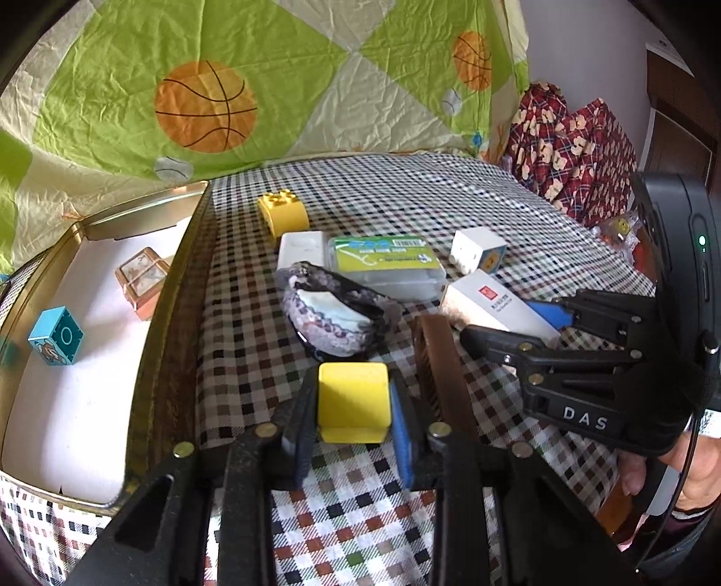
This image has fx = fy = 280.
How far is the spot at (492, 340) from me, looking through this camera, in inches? Around 5.4 in
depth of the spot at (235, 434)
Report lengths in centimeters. Around 11.5 cm
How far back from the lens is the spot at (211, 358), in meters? Around 0.145 m
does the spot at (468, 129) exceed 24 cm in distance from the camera Yep
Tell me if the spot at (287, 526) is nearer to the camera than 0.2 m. Yep
